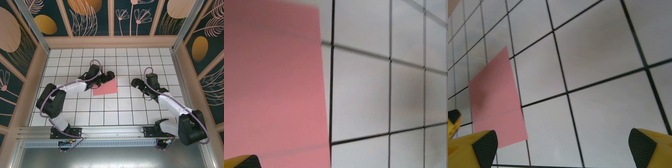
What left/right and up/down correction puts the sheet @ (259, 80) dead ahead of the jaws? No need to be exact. 7 centimetres to the left and 1 centimetre up
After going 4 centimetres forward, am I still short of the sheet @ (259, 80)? yes
